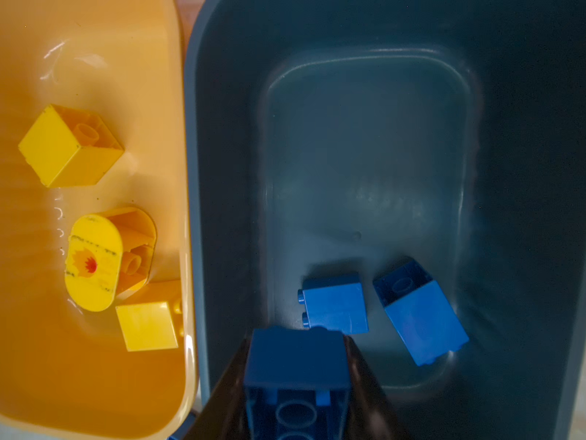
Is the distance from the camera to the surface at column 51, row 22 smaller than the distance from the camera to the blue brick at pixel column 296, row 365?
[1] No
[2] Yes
1
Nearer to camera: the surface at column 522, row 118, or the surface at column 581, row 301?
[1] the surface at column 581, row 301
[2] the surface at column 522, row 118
1
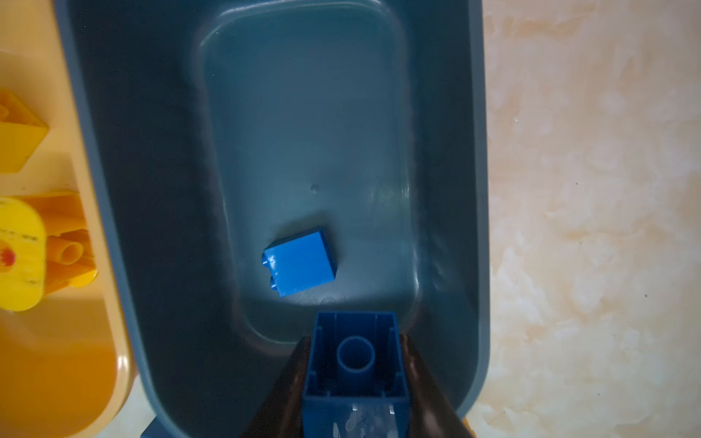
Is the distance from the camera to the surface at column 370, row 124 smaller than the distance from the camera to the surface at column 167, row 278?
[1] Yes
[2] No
2
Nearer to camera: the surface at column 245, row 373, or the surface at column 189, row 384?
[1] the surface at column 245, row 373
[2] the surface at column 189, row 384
2
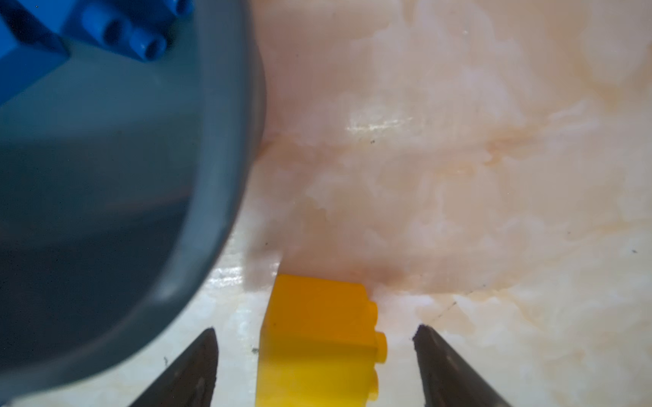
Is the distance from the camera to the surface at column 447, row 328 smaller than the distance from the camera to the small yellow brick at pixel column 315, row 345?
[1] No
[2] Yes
1
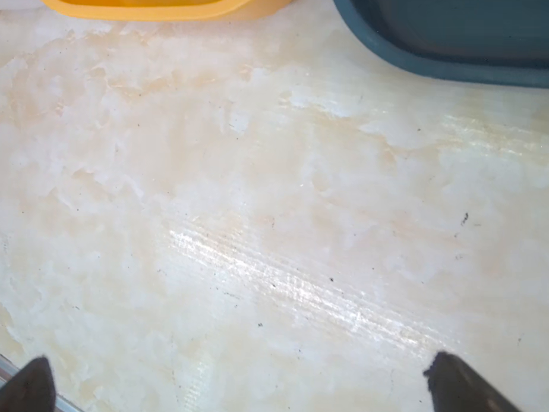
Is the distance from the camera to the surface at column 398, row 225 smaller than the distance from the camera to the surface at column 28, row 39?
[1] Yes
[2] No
1
